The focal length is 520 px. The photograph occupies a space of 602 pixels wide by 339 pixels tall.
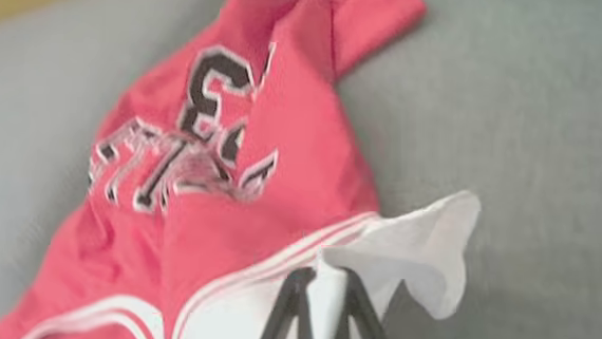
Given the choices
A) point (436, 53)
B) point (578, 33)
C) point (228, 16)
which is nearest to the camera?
point (578, 33)

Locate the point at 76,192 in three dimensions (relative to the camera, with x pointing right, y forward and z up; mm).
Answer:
(-247, 581, -27)

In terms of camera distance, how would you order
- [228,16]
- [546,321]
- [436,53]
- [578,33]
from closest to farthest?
1. [546,321]
2. [578,33]
3. [436,53]
4. [228,16]

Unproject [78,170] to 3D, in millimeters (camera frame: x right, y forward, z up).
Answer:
(-246, 587, -2)

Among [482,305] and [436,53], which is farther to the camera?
[436,53]

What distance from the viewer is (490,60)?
289 mm

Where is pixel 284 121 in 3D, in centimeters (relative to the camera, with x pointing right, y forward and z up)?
(-0.9, 29.6, 2.6)

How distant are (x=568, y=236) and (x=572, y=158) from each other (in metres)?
0.041

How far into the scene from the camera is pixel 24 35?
0.925 metres

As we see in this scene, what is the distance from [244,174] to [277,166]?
26 millimetres

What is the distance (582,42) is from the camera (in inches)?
10.70

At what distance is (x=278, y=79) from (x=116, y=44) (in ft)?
1.482

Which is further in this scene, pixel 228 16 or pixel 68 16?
pixel 68 16

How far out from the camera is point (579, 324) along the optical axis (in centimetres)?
18.3

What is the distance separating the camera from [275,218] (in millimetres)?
243

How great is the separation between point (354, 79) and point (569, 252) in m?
0.172

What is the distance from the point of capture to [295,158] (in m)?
0.274

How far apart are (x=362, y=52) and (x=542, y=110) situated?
12.1cm

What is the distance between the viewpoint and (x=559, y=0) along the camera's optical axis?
30.0cm

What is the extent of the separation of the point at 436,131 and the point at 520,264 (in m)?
0.089

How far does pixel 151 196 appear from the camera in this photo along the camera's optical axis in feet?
0.974

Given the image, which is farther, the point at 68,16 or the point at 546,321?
the point at 68,16

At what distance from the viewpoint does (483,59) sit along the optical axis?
0.957 feet
